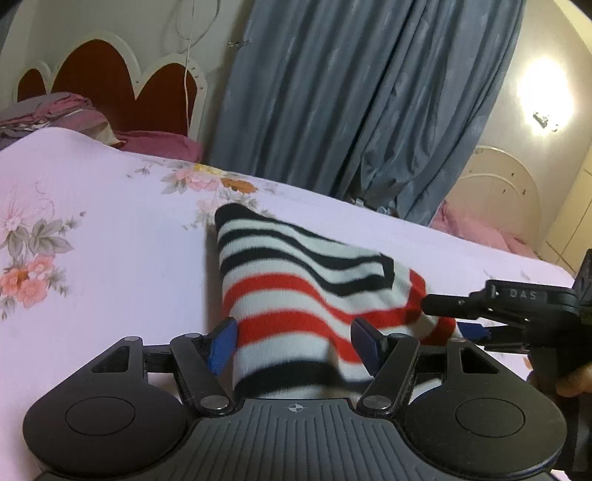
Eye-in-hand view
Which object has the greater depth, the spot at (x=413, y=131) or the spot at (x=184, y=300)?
The spot at (x=413, y=131)
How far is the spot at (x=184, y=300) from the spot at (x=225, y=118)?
123.3 cm
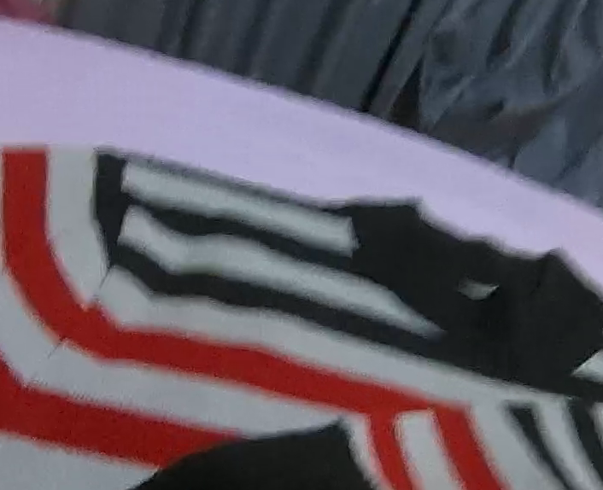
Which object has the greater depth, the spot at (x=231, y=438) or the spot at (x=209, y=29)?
The spot at (x=209, y=29)
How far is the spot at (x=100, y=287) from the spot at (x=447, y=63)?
127.3 cm
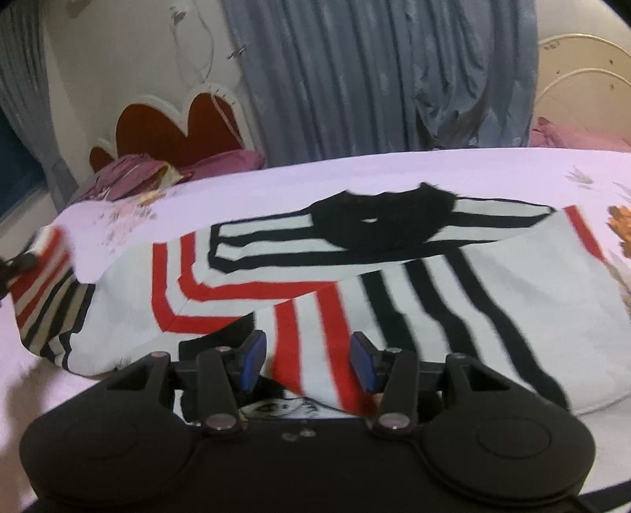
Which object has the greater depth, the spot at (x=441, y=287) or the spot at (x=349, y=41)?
The spot at (x=349, y=41)
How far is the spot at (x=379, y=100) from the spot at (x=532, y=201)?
113.8 cm
